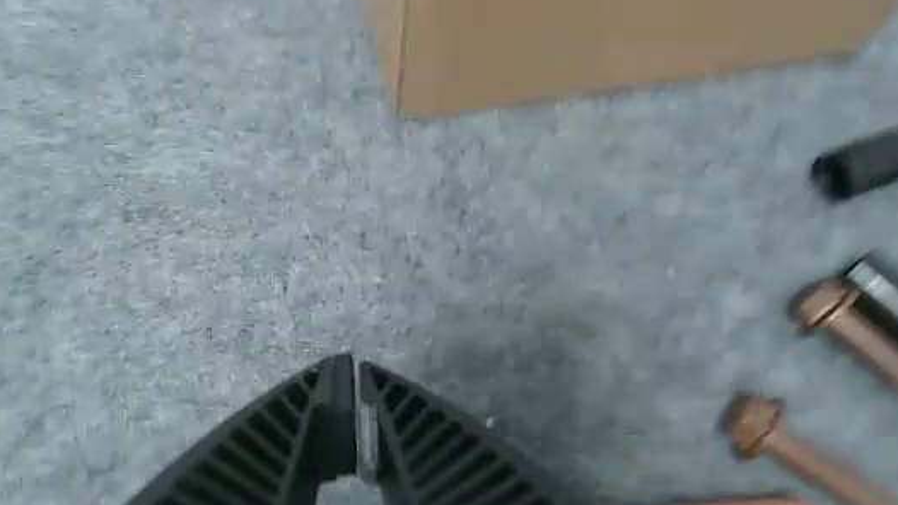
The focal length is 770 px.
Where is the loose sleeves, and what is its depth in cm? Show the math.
Position in the image: (869, 164)
Edge pixels: (861, 139), (879, 187)
Span in the image = √((879 - 861)² + (187 - 139)²) = 51 px
Physical span ≈ 1.7 cm
Distance = focal length · physical span / span in the image = 770 · 1.7 / 51 = 25.7 cm
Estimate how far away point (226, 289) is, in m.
0.234
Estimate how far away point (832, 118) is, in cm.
28.5
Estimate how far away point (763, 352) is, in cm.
23.5
